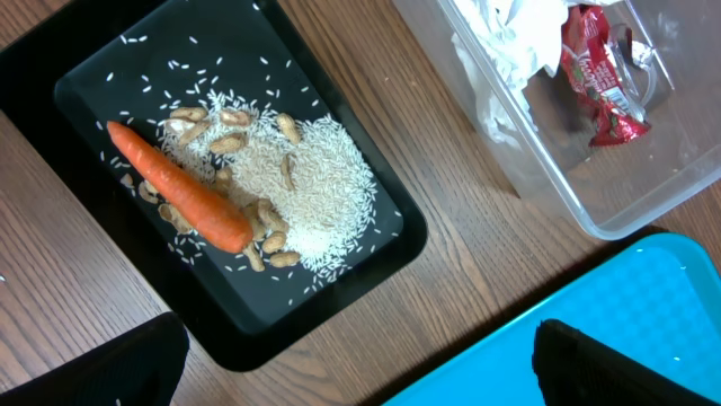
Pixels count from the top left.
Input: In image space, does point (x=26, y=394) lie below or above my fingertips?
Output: Below.
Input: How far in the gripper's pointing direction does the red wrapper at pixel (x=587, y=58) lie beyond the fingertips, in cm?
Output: 20.3 centimetres.
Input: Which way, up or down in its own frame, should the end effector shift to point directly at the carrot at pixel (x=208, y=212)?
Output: Down.
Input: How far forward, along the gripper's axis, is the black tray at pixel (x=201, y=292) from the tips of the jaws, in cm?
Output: 16.4 centimetres.
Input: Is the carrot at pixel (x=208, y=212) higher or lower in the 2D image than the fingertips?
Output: Higher.
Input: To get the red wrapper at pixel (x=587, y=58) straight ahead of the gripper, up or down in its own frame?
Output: Up.
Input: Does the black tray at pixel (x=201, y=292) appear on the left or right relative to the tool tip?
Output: Left.
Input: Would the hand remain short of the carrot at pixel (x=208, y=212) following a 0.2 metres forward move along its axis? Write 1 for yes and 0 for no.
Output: 0
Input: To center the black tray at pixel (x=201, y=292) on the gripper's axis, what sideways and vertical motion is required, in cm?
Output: Left by 13.1 centimetres, down by 12.3 centimetres.
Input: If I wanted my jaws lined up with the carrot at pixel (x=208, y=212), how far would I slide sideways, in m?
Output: Left by 0.110 metres.
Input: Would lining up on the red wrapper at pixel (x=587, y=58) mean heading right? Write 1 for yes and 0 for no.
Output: 1
